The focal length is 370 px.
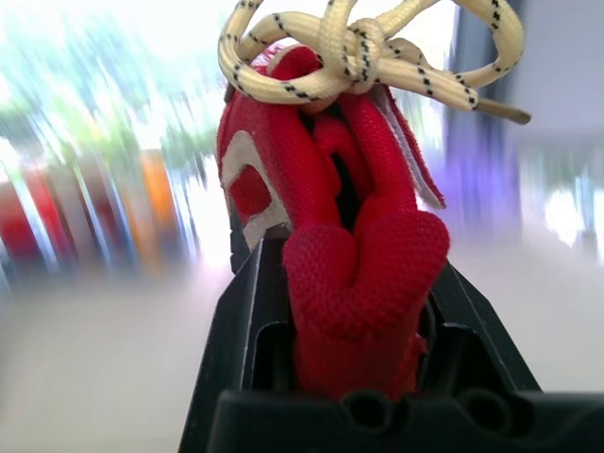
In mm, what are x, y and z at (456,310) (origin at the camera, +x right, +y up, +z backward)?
(27, -15, -65)

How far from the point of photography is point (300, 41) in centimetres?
7.0

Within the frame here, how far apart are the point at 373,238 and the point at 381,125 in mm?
24

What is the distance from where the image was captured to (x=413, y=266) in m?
0.057

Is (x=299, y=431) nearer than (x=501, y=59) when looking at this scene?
Yes

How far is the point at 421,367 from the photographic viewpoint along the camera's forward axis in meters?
0.067

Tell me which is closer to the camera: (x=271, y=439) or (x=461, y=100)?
(x=271, y=439)

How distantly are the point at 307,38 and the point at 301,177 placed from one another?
0.026m

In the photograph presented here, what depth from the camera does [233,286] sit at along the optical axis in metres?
0.070

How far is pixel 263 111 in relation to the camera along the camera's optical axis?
0.074 metres

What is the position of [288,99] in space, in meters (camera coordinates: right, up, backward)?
(-0.003, 0.024, -0.069)

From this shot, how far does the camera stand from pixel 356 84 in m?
0.069

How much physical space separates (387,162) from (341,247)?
0.064ft

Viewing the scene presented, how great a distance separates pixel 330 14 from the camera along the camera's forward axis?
0.065 meters

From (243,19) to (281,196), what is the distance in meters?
0.040

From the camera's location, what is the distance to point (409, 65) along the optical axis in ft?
0.234

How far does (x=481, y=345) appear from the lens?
6.0 cm

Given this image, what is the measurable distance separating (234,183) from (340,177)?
46 millimetres

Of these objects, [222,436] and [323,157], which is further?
[323,157]

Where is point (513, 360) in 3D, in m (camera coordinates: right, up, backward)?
(0.035, -0.022, -0.060)
